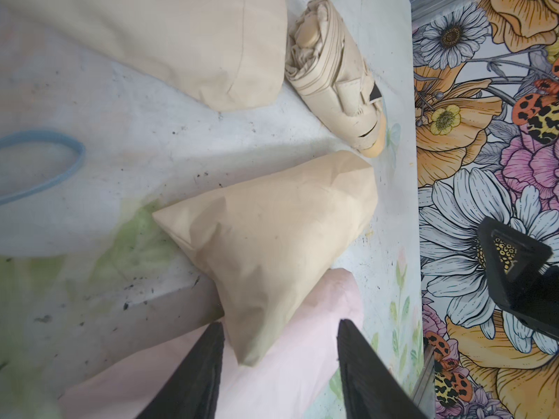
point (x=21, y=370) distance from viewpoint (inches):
3.3
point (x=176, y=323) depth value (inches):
4.8
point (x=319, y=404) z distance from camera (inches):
8.5
